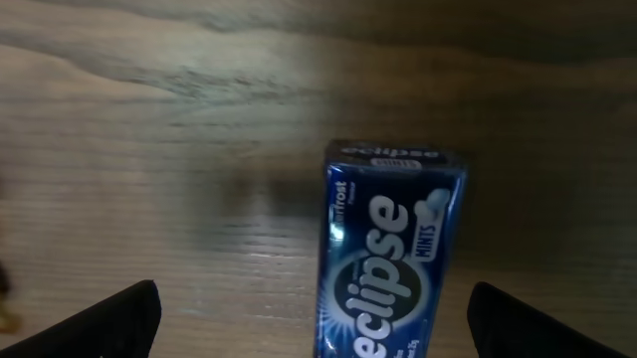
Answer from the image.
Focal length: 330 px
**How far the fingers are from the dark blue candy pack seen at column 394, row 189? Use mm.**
~37 mm

